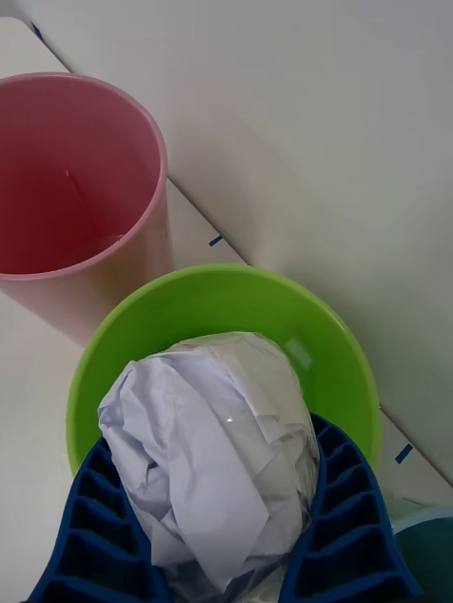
Depth reading at pixel (432, 476) in cm?
=> 39.8
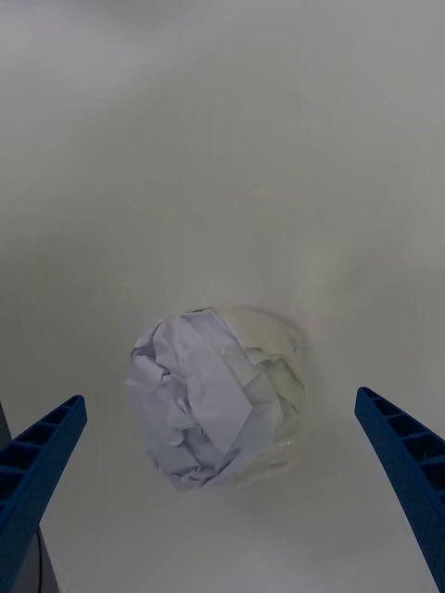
Depth reading at the table @ (223, 140) in cm?
=> 19.9
